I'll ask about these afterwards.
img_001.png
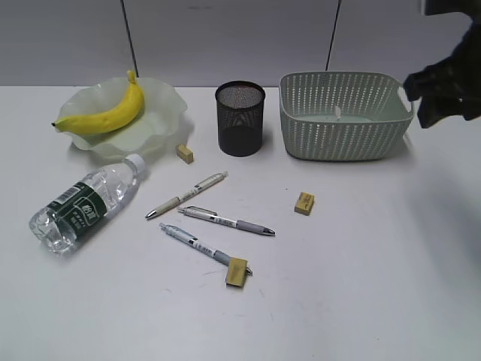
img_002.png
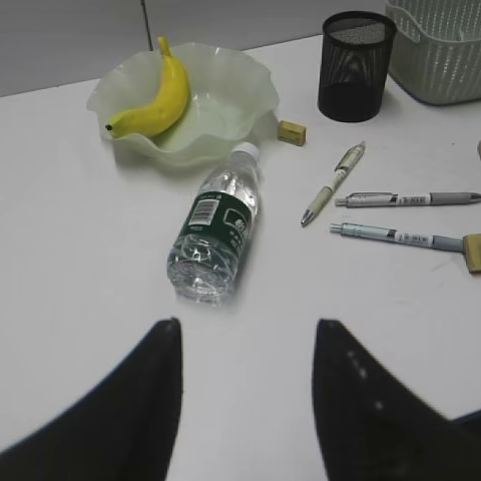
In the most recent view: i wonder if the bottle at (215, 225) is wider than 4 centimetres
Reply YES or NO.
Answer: YES
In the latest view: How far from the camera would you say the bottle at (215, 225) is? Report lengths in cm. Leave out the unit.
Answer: 41.7
